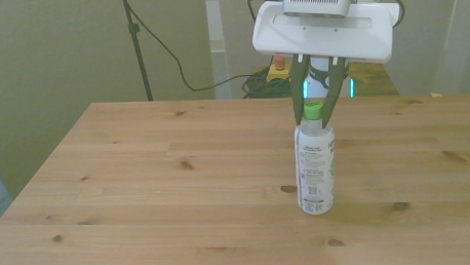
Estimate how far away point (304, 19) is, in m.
0.57
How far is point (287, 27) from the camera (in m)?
0.58
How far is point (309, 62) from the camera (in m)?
0.59
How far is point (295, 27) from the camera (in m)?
0.58
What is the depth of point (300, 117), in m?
0.58
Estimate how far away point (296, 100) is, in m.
0.58
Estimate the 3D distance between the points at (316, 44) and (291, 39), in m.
0.04
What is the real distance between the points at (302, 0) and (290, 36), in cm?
5.3
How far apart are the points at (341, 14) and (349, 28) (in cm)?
2.4
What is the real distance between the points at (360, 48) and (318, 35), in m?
0.06
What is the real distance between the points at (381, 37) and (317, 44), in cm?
8.6
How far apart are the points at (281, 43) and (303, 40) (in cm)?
3.2
